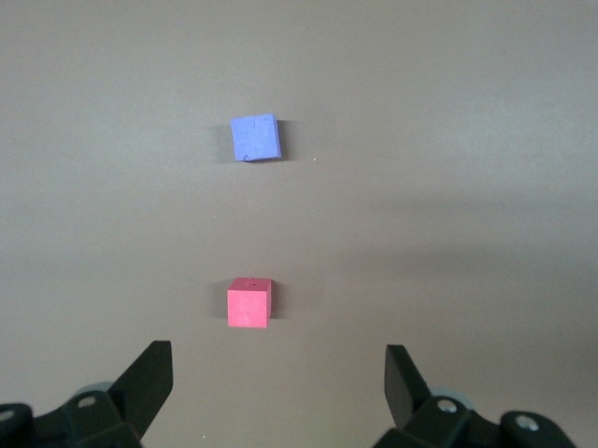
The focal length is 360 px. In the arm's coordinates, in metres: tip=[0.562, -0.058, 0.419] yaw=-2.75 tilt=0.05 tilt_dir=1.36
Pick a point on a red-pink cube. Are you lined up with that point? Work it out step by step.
Red-pink cube: at (249, 294)
Where the gripper would land: (302, 233)
Gap right in the image ≈ -0.079 m
Gap up in the image ≈ -0.083 m
Image right, in the arm's axes = (cos(yaw), sin(yaw)) = (cos(-2.75), sin(-2.75)) = (-0.924, -0.382)
Image up, in the arm's axes = (-sin(yaw), cos(yaw)) = (0.382, -0.924)
Move = gap right · image right + gap up · image up = -0.079 · (-0.924, -0.382) + (-0.083) · (0.382, -0.924) = (0.041, 0.107) m
New position = tip + move = (0.562, -0.058) + (0.041, 0.107) = (0.603, 0.049) m
Length of the move = √(0.041² + 0.107²) = 0.115 m
Lined up (within 0.02 m)? 0.115 ≥ 0.02, so no
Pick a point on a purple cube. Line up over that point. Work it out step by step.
Purple cube: at (256, 142)
Where the gripper would land: (302, 233)
Gap right in the image ≈ -0.061 m
Gap up in the image ≈ 0.139 m
Image right, in the arm's axes = (cos(yaw), sin(yaw)) = (cos(-2.75), sin(-2.75)) = (-0.924, -0.382)
Image up, in the arm's axes = (-sin(yaw), cos(yaw)) = (0.382, -0.924)
Move = gap right · image right + gap up · image up = -0.061 · (-0.924, -0.382) + 0.139 · (0.382, -0.924) = (0.109, -0.105) m
New position = tip + move = (0.562, -0.058) + (0.109, -0.105) = (0.671, -0.163) m
Length of the move = √(0.109² + (-0.105)²) = 0.151 m
Lined up to begin with (within 0.02 m)? 0.151 ≥ 0.02, so no
